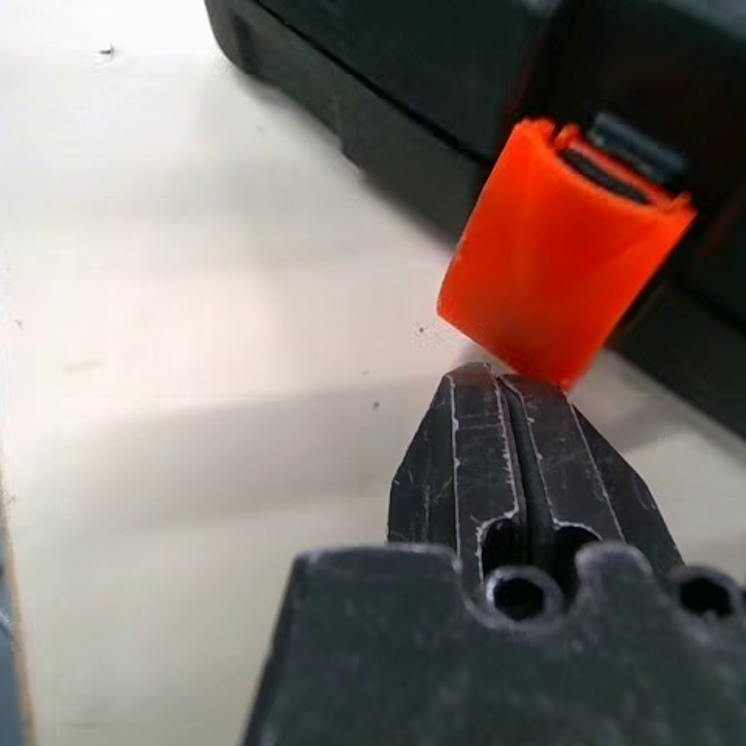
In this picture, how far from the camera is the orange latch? 8.3 cm
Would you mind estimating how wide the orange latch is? 2.6 cm
